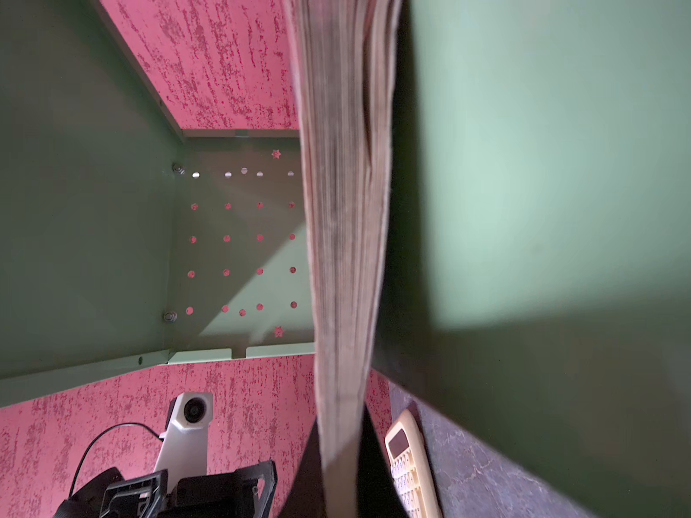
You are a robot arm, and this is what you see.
Query: Who's farther from the camera here, pixel (39, 493) or pixel (53, 53)?
Result: pixel (39, 493)
Query: Who's farther from the camera here, pixel (107, 118) or pixel (283, 256)?
Result: pixel (283, 256)
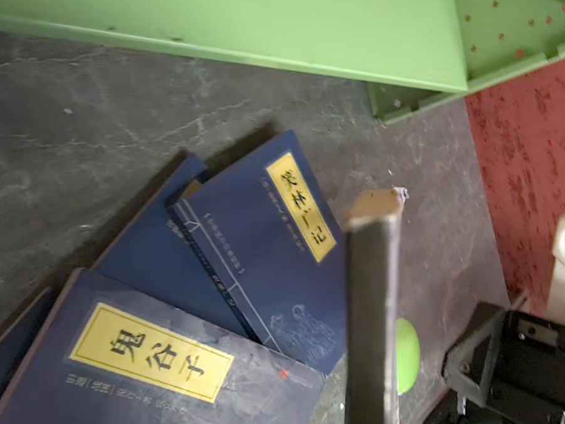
Query: Who's farther from the camera here, pixel (172, 341) or pixel (295, 276)?
Result: pixel (295, 276)
Query: Who's farther from the camera here, pixel (519, 103) or pixel (555, 51)?
Result: pixel (519, 103)
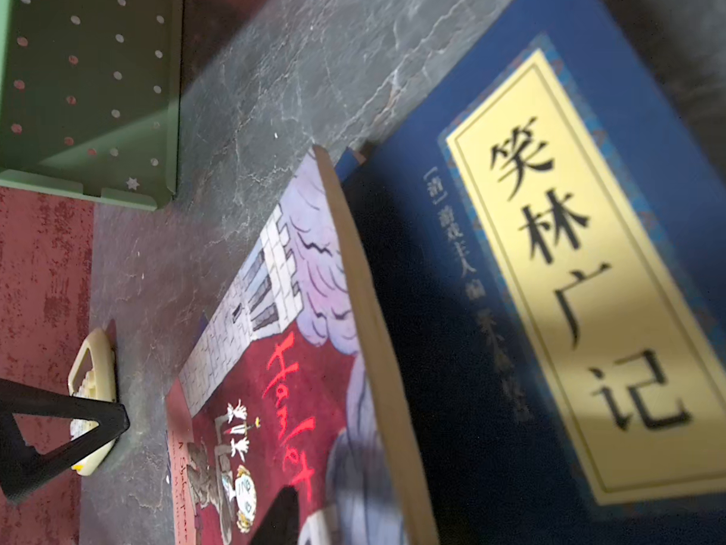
Query: Who's farther from the camera here, pixel (614, 300) or pixel (81, 158)?
Result: pixel (81, 158)
Query: Who's farther from the camera here, pixel (252, 112) or pixel (452, 194)?
Result: pixel (252, 112)
